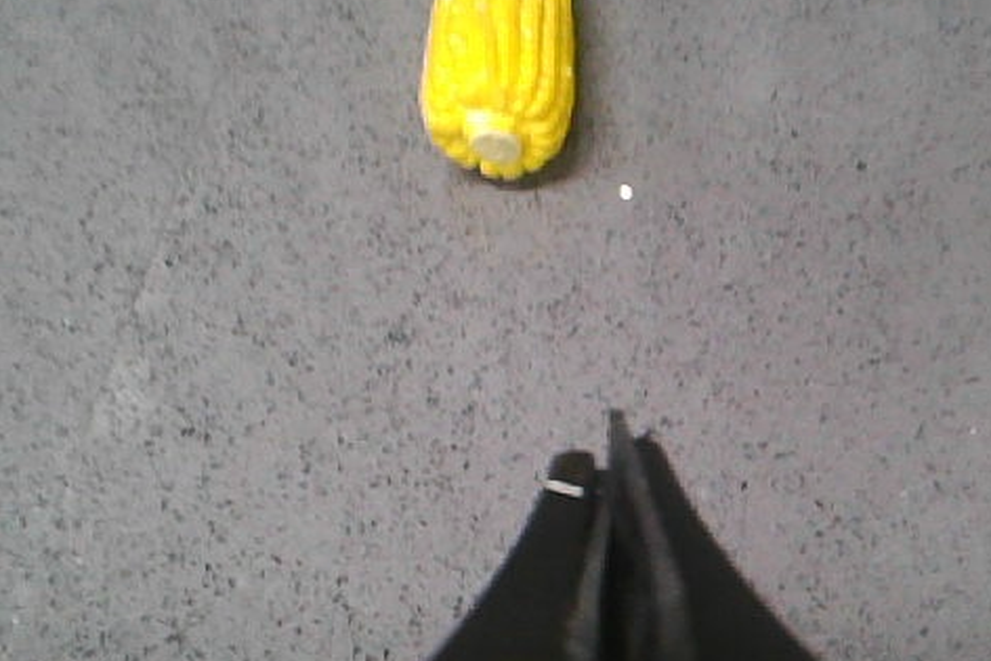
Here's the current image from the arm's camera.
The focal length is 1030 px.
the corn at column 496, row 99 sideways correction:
Left by 3.6 centimeters
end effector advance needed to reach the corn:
22.6 centimeters
